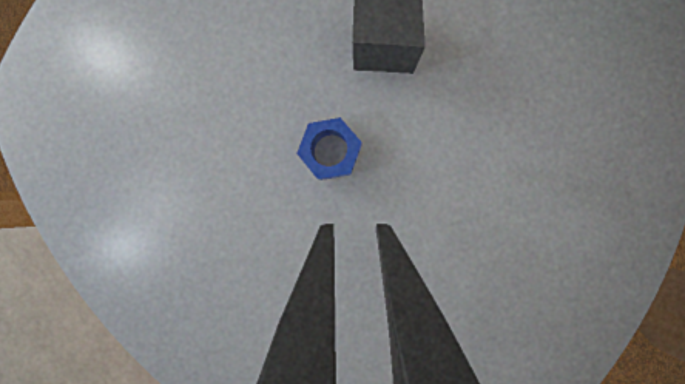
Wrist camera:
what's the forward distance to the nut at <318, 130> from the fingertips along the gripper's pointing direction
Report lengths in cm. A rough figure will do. approx. 7 cm
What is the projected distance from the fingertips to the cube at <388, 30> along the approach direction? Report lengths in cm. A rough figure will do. approx. 8 cm
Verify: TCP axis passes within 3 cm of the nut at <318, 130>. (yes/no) yes
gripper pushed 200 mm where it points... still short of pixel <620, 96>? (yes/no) no
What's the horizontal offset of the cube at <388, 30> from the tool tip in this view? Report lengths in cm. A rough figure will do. right by 2 cm
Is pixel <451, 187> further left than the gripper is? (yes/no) no
